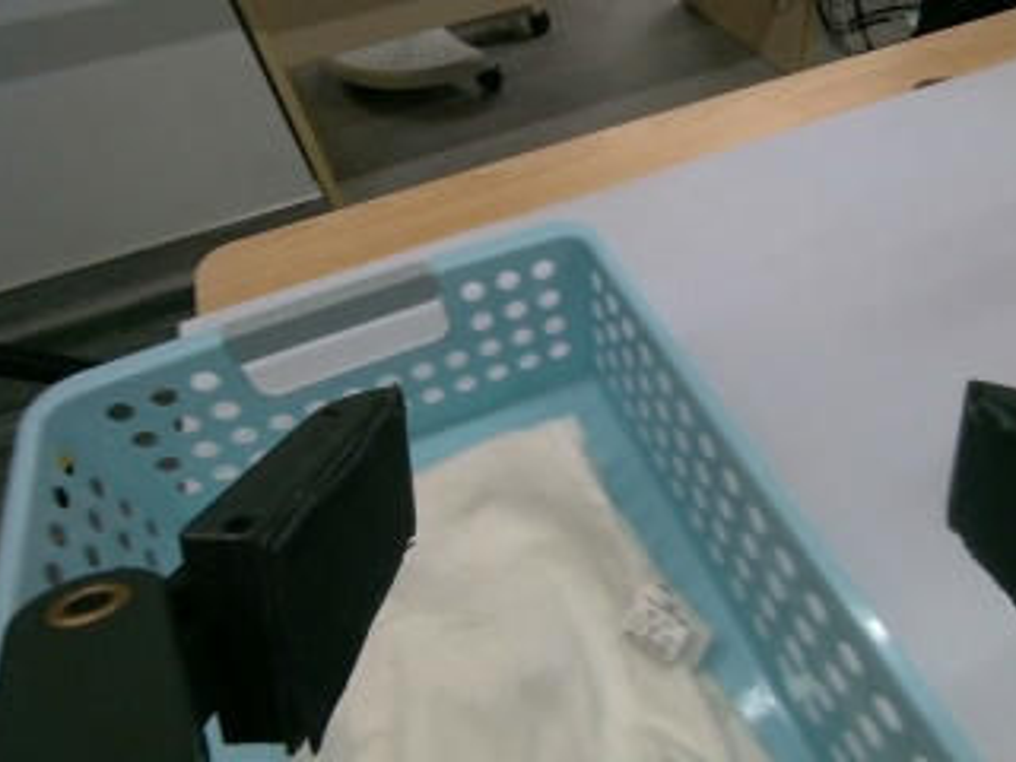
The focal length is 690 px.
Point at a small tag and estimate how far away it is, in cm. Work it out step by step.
Pixel: (668, 620)
Endpoints: (649, 655), (683, 605)
Span in pixels = √((683 - 649)² + (655 - 605)²) = 60 px
Physical span ≈ 1.9 cm
Depth = focal length · physical span / span in pixels = 690 · 1.9 / 60 = 21.9 cm
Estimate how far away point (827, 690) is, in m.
0.198
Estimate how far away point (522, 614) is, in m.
0.223
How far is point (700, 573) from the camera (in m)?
0.265
